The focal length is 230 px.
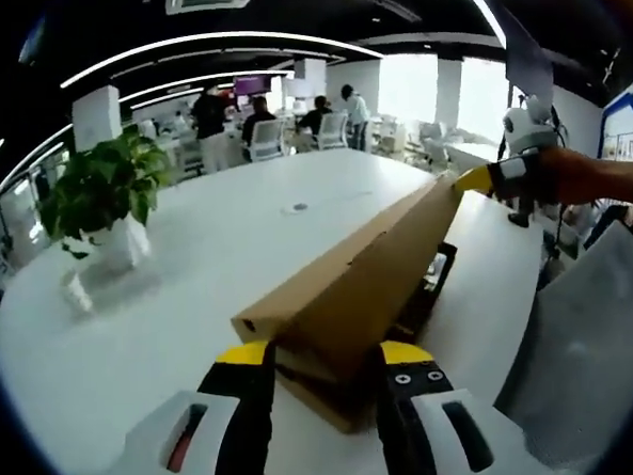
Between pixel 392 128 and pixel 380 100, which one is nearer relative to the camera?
pixel 392 128

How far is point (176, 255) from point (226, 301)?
0.684 ft

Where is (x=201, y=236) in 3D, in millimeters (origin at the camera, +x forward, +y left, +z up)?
(505, 283, 4)

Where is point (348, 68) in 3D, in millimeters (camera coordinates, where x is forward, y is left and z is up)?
(5183, -865, 4900)

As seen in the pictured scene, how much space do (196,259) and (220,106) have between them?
2.57 meters

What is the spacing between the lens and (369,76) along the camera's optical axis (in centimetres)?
483.0

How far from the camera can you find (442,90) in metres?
3.69

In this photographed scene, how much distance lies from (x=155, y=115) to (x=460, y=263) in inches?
268.37

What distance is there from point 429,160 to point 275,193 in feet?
12.30

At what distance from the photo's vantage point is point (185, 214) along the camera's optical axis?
24.23 inches

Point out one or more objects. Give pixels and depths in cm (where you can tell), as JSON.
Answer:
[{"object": "white table", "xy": [190, 276], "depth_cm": 38.8}, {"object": "potted plant", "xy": [105, 191]}]

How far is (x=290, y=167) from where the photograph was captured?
3.138ft

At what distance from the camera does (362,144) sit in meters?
3.81

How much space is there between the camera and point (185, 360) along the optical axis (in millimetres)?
244

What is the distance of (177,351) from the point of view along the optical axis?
0.832ft

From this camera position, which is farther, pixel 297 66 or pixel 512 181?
pixel 297 66

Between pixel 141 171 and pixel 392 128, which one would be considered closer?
pixel 141 171

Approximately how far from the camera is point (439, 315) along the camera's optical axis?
30.3 cm
